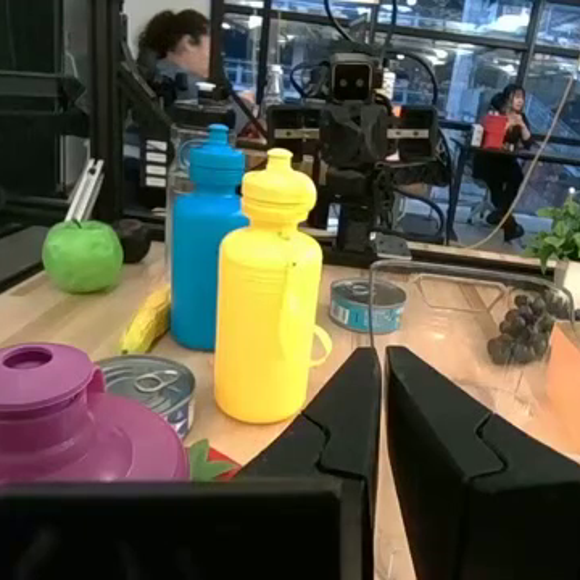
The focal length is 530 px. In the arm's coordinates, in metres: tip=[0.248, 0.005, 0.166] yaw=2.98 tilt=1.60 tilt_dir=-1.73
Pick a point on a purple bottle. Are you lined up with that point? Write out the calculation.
Purple bottle: at (45, 429)
Going straight down, the gripper lands: below the picture
Error right in the picture ≈ -0.066 m
Error up in the picture ≈ -0.014 m (measured parallel to the ground, though from here the point appears above the landing spot)
Picture right, in the arm's axes = (cos(yaw), sin(yaw)) = (cos(2.98), sin(2.98)) = (-0.987, 0.161)
Picture up, in the arm's axes = (-sin(yaw), cos(yaw)) = (-0.161, -0.987)
Move = error right × picture right + error up × picture up = -0.066 × (-0.987, 0.161) + (-0.014) × (-0.161, -0.987) = (0.067, 0.003) m
New position = tip + move = (0.248, 0.005) + (0.067, 0.003) = (0.315, 0.008) m
Distance to move = √(0.067² + 0.003²) = 0.067 m
Lined up (within 0.02 m)? 0.067 ≥ 0.02, so no
